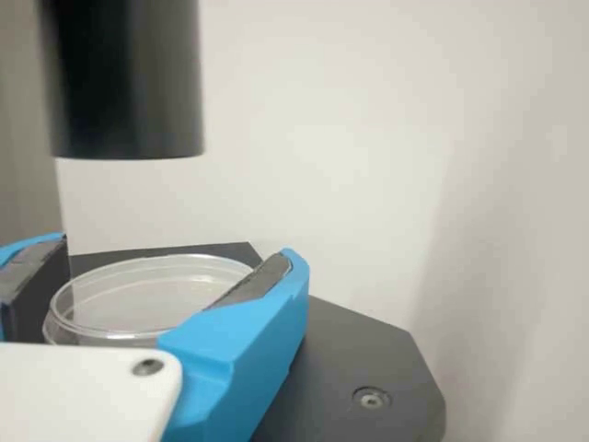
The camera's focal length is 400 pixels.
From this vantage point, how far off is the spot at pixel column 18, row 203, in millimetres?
204 mm
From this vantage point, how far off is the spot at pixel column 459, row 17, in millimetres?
268 mm
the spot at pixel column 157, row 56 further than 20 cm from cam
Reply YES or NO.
NO
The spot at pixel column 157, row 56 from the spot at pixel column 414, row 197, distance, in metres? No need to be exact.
0.24 m
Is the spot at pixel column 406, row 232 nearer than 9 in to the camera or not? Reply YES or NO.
NO
